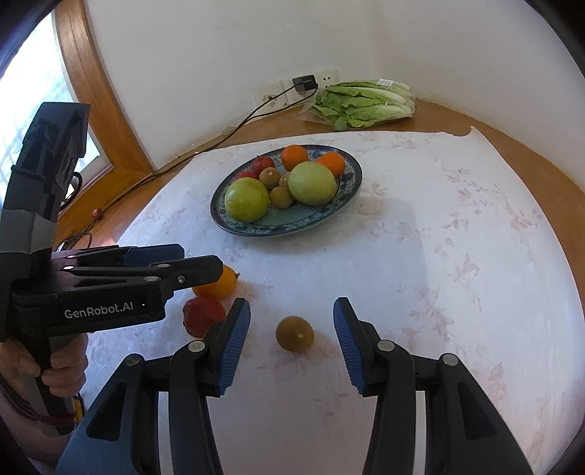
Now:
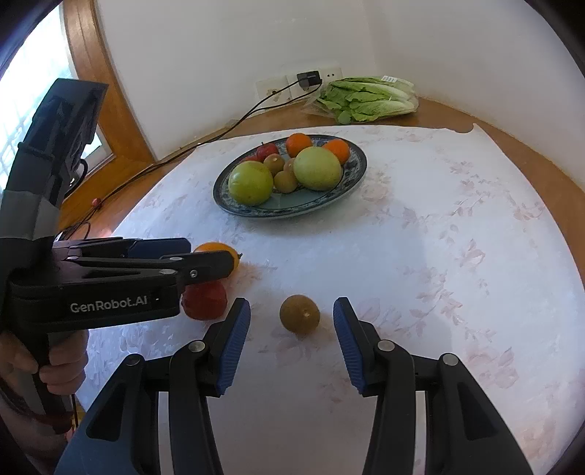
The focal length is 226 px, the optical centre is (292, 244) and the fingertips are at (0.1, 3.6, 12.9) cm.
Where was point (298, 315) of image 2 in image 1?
[293, 336]
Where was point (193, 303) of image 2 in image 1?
[193, 323]
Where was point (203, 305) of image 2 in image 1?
[203, 324]
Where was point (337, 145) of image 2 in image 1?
[332, 158]
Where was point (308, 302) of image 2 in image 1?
[303, 323]
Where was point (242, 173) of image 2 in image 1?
[237, 192]
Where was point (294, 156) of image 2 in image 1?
[289, 170]
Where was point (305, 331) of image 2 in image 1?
[300, 350]
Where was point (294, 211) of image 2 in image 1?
[289, 229]
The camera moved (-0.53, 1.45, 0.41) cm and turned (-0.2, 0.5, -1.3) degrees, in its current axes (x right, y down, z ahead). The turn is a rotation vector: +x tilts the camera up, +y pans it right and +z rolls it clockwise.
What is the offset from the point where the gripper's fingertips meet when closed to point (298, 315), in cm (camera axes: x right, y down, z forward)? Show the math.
Same point in image 1: (293, 336)
Lens distortion: too large to triangulate
Depth by eye: about 12.3 cm
Right of the camera = (x - centre x) * depth / focal length = (298 - 292) * 12.3 / 226 = 0.3 cm
Down from the camera = (y - centre y) * depth / focal length = (315 - 244) * 12.3 / 226 = 3.9 cm
Offset = (right, down, depth) - fingertips = (0.3, 3.9, 12.3) - (0.1, 3.6, 12.9) = (0.2, 0.3, -0.6) cm
Between the fingers? yes
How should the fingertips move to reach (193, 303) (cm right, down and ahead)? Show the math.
Same point in image 1: (193, 323)
Lens distortion: too large to triangulate
Depth by eye: about 13.5 cm
Right of the camera: about -6.5 cm
Down from the camera: about 3.9 cm
Offset = (right, down, depth) - fingertips = (-6.5, 3.9, 13.5) - (0.1, 3.6, 12.9) = (-6.6, 0.3, 0.6) cm
Between the fingers? no
